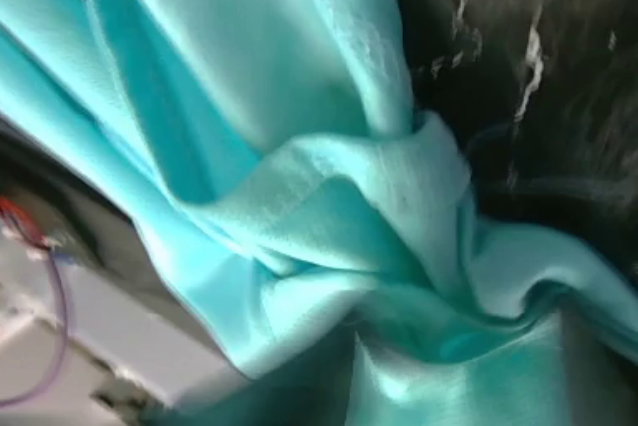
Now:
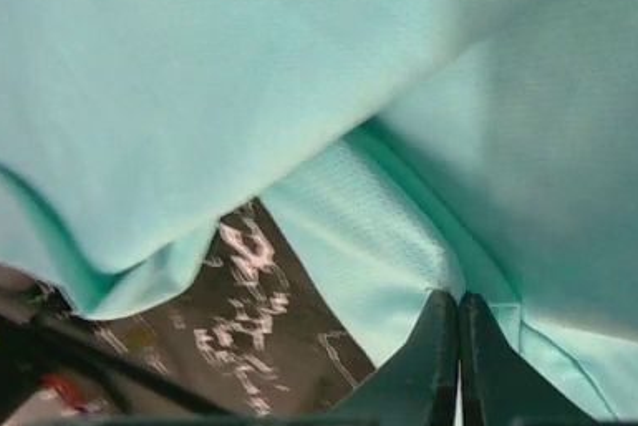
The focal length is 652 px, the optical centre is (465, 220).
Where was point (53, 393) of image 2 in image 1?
[11, 226]
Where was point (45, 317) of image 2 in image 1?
out of view
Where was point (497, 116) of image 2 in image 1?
out of view
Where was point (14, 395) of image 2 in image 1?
out of view
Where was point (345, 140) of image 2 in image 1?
out of view
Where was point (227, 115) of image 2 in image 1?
out of view
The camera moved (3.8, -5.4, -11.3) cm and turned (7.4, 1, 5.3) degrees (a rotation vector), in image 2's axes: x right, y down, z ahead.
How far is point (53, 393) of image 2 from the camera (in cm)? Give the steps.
Match in image 1: (11, 226)
Lens distortion: too large to triangulate
Depth ≈ 50.3 cm
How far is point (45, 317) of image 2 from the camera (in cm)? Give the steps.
Match in image 1: out of view, so can't triangulate
Depth ≈ 42.9 cm
